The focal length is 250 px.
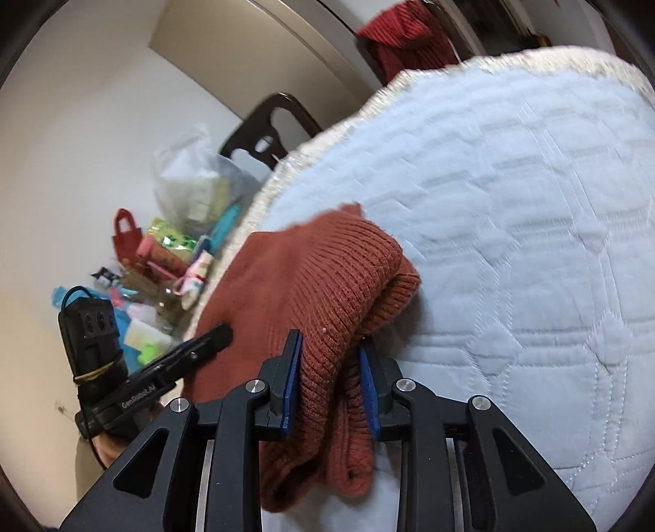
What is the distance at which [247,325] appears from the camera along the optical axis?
17.6cm

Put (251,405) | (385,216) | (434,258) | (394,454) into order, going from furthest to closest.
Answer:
(385,216), (434,258), (394,454), (251,405)

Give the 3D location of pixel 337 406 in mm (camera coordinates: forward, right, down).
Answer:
(105, 5, 60)

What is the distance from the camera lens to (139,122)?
695mm

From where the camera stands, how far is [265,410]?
73 millimetres

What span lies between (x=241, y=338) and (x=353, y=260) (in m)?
0.106

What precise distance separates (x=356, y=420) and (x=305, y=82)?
1.105 meters

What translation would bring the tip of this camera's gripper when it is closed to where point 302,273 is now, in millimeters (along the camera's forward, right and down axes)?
(17, -14, -37)

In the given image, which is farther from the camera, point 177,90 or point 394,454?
point 177,90

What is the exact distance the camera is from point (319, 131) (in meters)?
0.669

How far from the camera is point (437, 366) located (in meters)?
0.107

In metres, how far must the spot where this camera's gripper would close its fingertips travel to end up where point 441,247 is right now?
0.089

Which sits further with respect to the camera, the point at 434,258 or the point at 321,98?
the point at 321,98

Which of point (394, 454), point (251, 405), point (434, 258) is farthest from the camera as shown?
point (434, 258)

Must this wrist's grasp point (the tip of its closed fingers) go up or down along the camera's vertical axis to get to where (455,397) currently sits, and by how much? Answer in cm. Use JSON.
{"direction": "down", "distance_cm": 1.9}

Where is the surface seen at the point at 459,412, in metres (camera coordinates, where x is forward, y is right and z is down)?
(0.066, 0.045, 0.045)

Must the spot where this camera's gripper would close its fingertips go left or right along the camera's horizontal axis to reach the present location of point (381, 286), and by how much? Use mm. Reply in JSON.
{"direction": "right", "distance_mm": 24}

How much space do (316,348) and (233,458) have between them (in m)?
0.061

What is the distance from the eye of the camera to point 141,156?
720 millimetres

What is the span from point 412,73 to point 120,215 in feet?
2.987

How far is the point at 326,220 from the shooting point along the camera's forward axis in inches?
6.50

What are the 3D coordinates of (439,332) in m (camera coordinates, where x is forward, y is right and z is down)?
(0.116, 0.058, 0.029)

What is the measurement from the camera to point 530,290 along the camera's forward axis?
91 millimetres

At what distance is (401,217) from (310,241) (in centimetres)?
7.3

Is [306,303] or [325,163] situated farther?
[325,163]

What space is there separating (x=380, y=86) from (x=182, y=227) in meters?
0.931

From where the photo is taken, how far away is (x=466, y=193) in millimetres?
147
